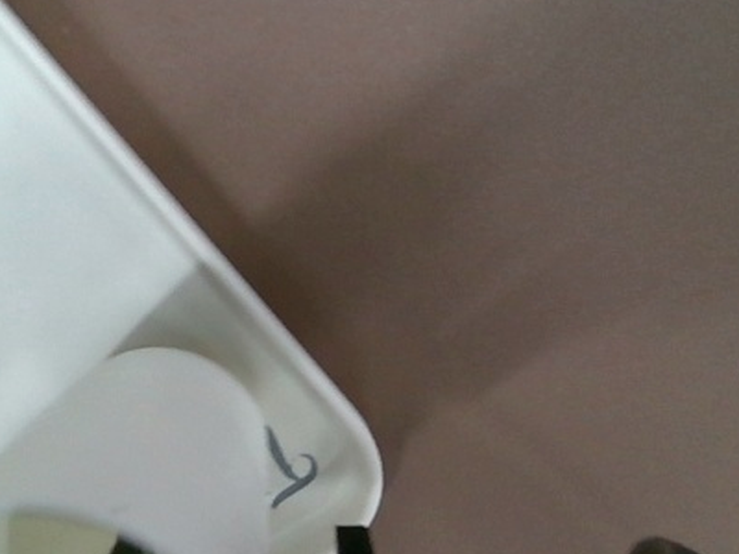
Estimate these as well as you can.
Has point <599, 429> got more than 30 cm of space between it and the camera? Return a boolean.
false
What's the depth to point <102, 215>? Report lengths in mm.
about 182 mm
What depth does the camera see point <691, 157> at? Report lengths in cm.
about 18.9 cm
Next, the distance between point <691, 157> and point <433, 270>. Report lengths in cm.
about 7.0 cm
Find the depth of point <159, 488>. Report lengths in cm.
about 12.8 cm
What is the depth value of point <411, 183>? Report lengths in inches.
about 7.4 in
